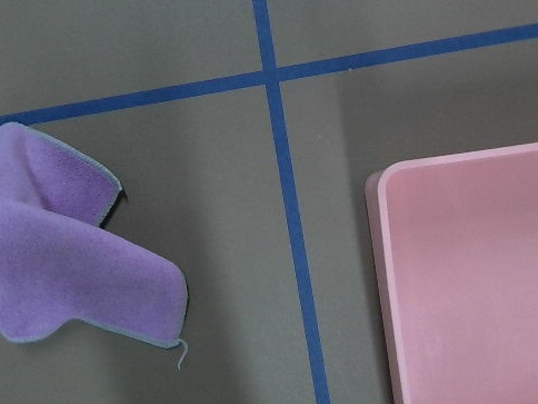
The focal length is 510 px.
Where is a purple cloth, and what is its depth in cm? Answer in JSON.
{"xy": [29, 249], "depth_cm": 30.4}
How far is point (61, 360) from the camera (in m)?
0.39
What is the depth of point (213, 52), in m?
0.37
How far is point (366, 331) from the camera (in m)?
0.38
